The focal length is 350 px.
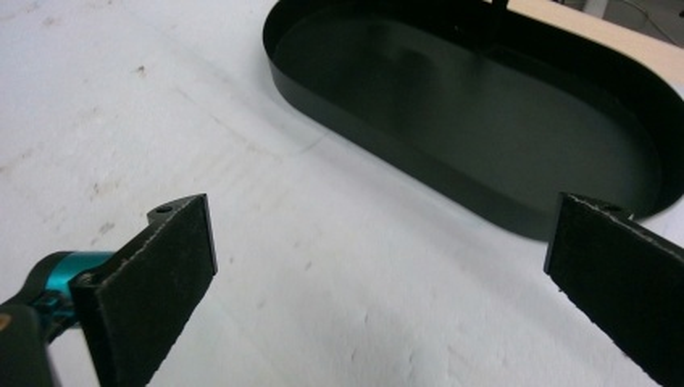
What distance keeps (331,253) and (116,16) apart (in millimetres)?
312

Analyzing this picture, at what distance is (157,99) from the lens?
0.27 m

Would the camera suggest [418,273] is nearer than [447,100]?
Yes

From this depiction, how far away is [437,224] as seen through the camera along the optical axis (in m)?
0.21

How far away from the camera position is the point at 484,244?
0.656ft

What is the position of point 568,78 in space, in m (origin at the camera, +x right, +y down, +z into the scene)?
(0.172, -0.088, 0.262)

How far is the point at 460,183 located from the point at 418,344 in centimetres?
8.9

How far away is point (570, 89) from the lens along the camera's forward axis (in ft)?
0.84

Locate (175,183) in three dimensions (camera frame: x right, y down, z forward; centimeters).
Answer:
(-10.7, -0.7, 22.6)

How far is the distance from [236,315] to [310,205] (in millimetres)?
74

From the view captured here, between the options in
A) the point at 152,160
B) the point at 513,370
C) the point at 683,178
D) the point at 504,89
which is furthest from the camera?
the point at 504,89

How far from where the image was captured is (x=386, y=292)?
0.19 m

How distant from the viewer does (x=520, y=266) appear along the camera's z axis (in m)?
0.19

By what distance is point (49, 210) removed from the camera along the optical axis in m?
0.22

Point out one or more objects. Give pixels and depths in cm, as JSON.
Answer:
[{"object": "tray", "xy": [484, 121], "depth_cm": 24.4}]

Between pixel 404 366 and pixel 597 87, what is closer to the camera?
pixel 404 366

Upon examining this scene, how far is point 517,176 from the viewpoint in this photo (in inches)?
8.65

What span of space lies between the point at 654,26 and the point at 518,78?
1.44 metres
